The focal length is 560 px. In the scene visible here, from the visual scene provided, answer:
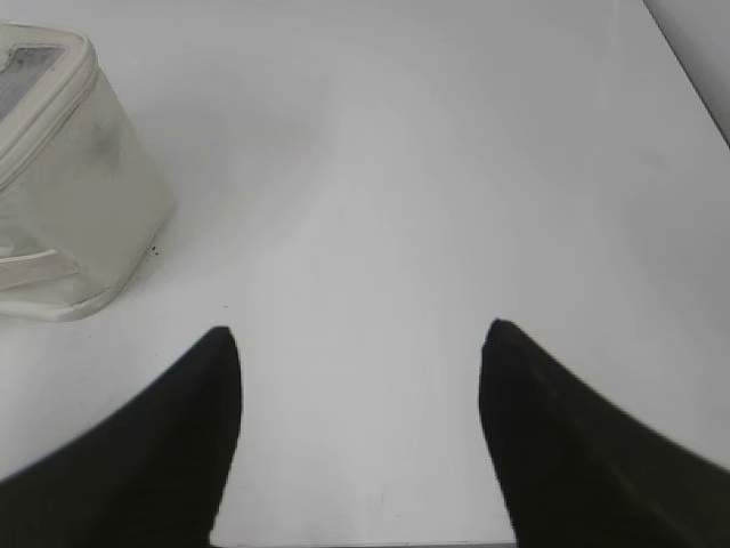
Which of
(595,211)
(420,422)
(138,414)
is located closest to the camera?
(138,414)

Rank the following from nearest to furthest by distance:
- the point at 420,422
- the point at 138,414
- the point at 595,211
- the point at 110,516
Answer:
the point at 110,516 → the point at 138,414 → the point at 420,422 → the point at 595,211

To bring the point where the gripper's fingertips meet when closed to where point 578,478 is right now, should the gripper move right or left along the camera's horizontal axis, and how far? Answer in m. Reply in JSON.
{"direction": "right", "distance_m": 0.029}

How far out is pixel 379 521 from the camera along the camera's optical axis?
0.312 meters

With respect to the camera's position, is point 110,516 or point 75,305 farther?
point 75,305

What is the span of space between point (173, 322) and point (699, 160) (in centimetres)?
42.6

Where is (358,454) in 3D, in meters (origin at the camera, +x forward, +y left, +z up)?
(0.333, 0.005, -0.120)

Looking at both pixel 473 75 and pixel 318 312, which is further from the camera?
pixel 473 75

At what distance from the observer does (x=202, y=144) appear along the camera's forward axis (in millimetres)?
490

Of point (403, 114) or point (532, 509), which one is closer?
point (532, 509)

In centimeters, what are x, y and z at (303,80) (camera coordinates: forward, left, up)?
(53.5, 6.1, 16.5)

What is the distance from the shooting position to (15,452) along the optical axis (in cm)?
34.4

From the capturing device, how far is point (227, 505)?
0.321m

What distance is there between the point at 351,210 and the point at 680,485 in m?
0.384

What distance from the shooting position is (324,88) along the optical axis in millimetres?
527

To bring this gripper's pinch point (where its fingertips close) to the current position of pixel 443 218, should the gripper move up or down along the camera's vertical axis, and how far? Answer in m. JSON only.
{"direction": "up", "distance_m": 0.052}

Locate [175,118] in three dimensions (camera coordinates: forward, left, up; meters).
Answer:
(0.511, 0.175, 0.123)

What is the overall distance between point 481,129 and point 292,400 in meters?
0.281

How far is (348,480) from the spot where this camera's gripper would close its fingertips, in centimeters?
23.0

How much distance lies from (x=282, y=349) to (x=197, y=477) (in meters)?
0.283

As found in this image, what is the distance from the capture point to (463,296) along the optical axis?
0.392 metres

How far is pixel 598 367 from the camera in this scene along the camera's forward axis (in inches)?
14.09

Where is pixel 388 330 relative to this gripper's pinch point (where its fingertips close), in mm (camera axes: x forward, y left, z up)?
(258, -15, -27)

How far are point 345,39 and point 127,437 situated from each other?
547mm

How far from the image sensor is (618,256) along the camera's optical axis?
406 millimetres

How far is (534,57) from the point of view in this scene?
0.539m

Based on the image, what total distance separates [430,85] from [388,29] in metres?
0.097
